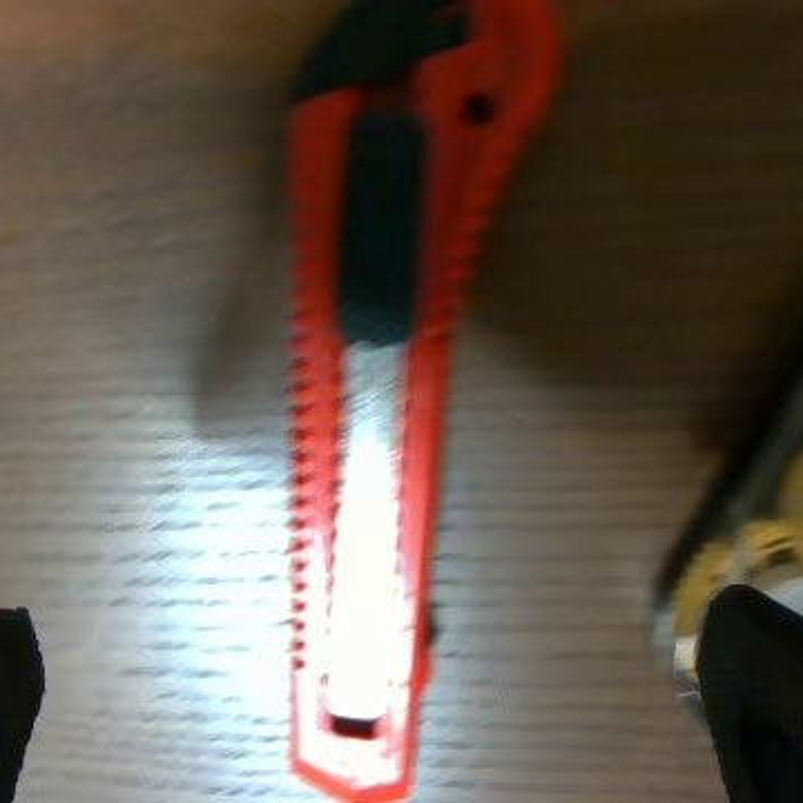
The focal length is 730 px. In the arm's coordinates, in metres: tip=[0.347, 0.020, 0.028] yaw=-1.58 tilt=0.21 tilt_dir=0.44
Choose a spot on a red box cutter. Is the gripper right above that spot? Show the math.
Red box cutter: pixel (384, 402)
Where the gripper would land: (362, 546)
Offset right in the image ≈ 0.004 m
Offset up in the image ≈ 0.027 m
Image right, in the arm's axes = (cos(yaw), sin(yaw)) = (cos(-1.58), sin(-1.58)) = (-0.009, -1.000)
Image up, in the arm's axes = (-sin(yaw), cos(yaw)) = (1.000, -0.009)
Move = offset right · image right + offset up · image up = 0.004 · (-0.009, -1.000) + 0.027 · (1.000, -0.009) = (0.027, -0.004) m
Goal = tip + move = (0.347, 0.020) + (0.027, -0.004) = (0.374, 0.016) m
Length of the move = √(0.027² + (-0.004)²) = 0.027 m
Lined up (within 0.02 m)? 0.027 ≥ 0.02, so no
